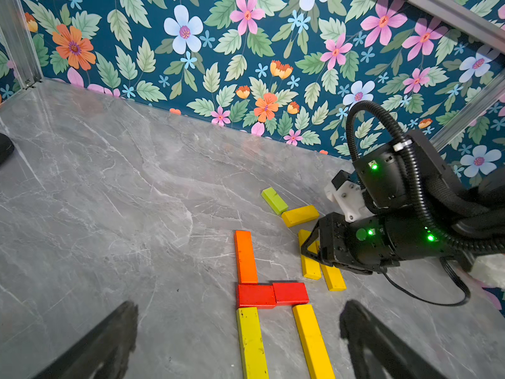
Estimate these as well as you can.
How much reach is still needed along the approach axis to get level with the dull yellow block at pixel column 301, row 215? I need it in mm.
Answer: The dull yellow block at pixel column 301, row 215: 329 mm.
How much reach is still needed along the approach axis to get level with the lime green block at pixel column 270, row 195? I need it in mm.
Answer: The lime green block at pixel column 270, row 195: 356 mm.
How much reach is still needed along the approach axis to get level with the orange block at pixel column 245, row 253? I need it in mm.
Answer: The orange block at pixel column 245, row 253: 215 mm.
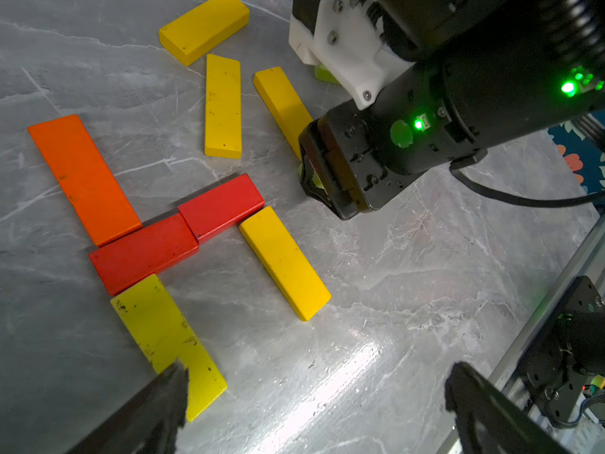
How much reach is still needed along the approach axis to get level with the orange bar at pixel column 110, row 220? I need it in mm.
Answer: The orange bar at pixel column 110, row 220: 103 mm.
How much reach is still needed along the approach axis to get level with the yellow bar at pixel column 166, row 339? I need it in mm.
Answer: The yellow bar at pixel column 166, row 339: 64 mm.
